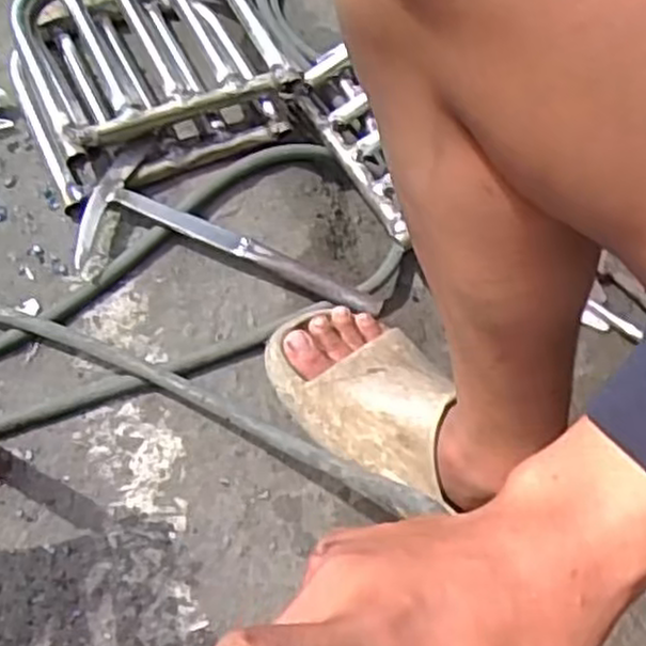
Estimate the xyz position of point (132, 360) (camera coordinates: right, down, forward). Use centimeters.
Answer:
(-15.9, 3.1, 66.2)

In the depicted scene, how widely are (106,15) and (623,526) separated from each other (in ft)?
2.603

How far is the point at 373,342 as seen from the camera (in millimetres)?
683

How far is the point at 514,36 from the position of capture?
0.299 m

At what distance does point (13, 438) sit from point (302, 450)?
9.66 inches

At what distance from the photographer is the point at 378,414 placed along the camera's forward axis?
2.094 feet

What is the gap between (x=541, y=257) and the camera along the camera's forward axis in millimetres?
415

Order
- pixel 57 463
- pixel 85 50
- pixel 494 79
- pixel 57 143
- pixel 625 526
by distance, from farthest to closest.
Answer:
pixel 85 50
pixel 57 143
pixel 57 463
pixel 494 79
pixel 625 526

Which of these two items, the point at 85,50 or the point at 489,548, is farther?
the point at 85,50

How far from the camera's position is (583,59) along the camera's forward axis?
0.297 metres

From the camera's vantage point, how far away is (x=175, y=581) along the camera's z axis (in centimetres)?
61.5

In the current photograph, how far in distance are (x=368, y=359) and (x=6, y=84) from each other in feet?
1.630

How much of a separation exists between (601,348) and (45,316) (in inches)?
21.35

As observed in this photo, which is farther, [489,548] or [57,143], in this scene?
[57,143]

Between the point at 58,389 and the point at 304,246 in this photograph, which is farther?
the point at 304,246

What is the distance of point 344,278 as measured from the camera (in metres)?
0.780

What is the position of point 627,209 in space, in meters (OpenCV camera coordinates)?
(0.128, -0.048, 0.338)

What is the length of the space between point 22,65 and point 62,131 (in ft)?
0.347

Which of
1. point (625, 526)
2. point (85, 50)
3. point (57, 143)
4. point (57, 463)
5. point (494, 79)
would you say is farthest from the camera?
point (85, 50)

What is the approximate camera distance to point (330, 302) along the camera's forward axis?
72.6 cm

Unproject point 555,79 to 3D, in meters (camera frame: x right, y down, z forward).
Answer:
(0.089, -0.094, 0.305)

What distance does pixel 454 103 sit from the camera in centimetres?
34.7

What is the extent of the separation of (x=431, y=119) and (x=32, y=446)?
0.449 m
